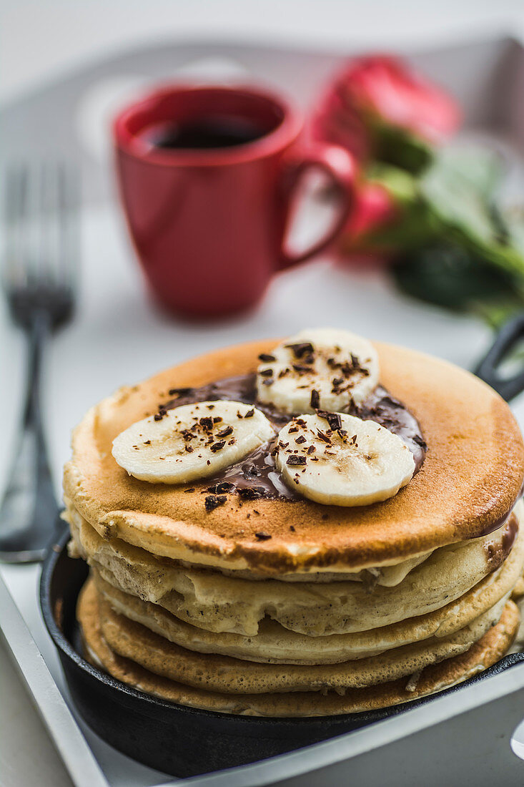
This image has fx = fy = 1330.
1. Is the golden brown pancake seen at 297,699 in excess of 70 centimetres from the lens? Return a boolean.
False
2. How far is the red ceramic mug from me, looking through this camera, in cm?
45.8 centimetres.
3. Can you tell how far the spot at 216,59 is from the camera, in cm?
58.4 centimetres.
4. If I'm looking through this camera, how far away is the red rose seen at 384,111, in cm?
53.2 centimetres.
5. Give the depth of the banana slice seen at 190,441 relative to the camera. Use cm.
30.5 centimetres.
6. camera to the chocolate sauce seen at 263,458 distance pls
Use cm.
30.4 centimetres.
